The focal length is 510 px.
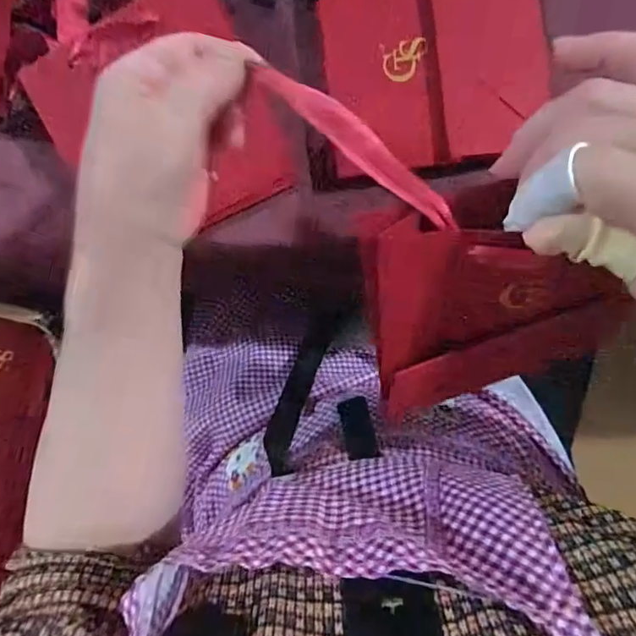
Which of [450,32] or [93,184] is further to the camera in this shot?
[450,32]

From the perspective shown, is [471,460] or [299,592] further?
[471,460]

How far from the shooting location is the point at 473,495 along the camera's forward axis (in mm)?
273

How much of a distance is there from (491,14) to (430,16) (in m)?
0.04

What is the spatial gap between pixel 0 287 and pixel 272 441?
0.914ft

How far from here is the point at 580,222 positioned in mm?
174

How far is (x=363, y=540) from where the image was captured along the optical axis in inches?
9.04

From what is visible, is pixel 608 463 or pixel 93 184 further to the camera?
pixel 608 463

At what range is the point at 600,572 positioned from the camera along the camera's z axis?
0.720ft

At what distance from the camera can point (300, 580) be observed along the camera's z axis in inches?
9.17

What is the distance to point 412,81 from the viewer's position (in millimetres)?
315

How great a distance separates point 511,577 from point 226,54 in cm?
27.4

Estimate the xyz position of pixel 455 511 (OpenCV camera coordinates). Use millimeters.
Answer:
(73, 102, 268)

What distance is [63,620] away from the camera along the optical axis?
24.8cm

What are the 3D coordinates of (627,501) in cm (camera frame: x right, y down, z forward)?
(55.2, 32.7, 88.4)

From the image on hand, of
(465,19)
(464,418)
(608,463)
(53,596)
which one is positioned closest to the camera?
(53,596)

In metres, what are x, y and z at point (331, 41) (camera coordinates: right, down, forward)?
(0.009, -0.181, 0.322)

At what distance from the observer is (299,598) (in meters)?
0.22

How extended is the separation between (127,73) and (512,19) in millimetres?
234

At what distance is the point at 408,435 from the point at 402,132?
0.23 metres

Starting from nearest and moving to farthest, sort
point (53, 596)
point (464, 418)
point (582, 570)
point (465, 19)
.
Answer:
1. point (582, 570)
2. point (53, 596)
3. point (465, 19)
4. point (464, 418)

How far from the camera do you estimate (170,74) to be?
0.770 ft

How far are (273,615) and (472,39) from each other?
33.0 cm
